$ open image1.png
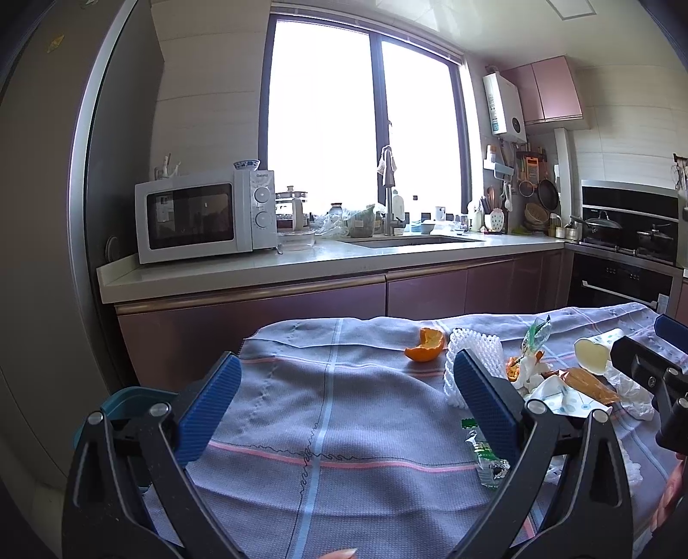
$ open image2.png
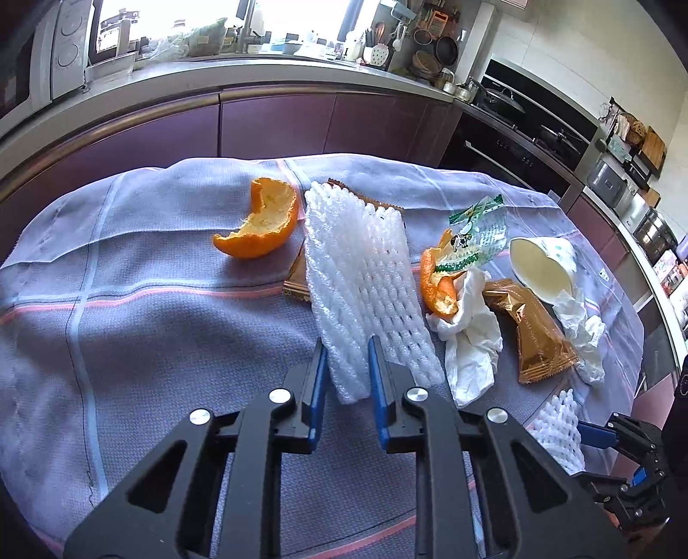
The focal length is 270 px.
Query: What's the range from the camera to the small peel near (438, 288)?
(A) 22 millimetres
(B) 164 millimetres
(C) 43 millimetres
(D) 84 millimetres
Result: (B) 164 millimetres
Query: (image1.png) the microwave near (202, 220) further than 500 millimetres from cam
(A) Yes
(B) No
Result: (A) Yes
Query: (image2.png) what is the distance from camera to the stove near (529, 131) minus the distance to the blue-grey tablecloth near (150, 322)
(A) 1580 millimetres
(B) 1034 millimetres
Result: (B) 1034 millimetres
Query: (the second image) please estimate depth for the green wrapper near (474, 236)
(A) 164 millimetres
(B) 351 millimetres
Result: (A) 164 millimetres
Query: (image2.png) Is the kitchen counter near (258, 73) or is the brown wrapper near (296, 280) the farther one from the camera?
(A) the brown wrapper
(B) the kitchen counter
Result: (B) the kitchen counter
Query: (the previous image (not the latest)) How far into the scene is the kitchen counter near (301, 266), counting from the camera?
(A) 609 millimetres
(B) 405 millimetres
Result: (A) 609 millimetres
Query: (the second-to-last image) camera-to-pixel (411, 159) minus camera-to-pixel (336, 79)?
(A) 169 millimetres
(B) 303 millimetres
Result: (B) 303 millimetres
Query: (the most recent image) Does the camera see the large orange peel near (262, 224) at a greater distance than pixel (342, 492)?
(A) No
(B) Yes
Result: (B) Yes
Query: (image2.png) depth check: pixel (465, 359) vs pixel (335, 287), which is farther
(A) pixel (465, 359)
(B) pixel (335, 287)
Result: (A) pixel (465, 359)
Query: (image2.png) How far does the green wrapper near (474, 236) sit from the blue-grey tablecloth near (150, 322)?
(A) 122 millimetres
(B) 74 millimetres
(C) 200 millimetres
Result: (C) 200 millimetres
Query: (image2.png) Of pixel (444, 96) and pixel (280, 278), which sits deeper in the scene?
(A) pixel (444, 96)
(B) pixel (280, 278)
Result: (A) pixel (444, 96)
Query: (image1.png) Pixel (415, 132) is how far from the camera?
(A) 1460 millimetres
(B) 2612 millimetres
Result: (A) 1460 millimetres
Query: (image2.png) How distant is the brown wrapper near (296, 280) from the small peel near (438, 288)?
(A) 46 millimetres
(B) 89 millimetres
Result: (B) 89 millimetres
